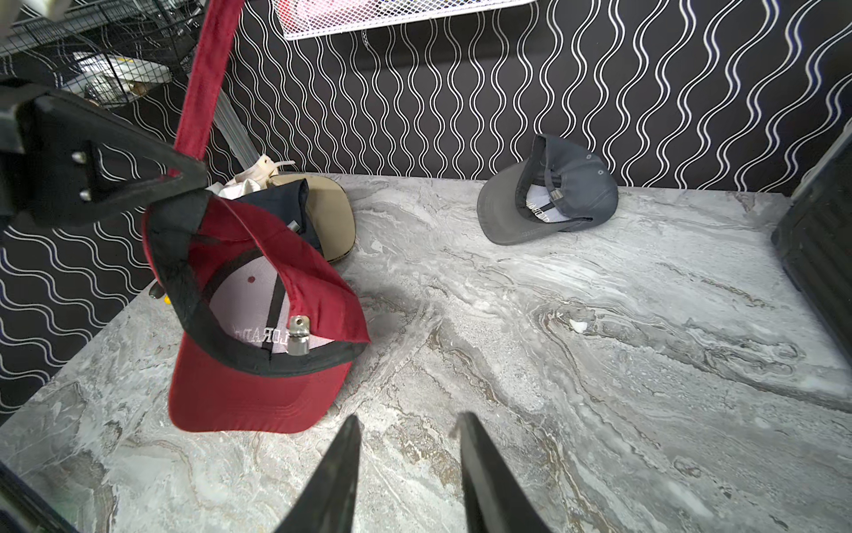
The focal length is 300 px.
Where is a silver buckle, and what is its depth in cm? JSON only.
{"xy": [299, 335], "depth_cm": 30.0}
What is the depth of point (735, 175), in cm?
50.8
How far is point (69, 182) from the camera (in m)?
0.172
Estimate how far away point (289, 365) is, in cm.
30.4
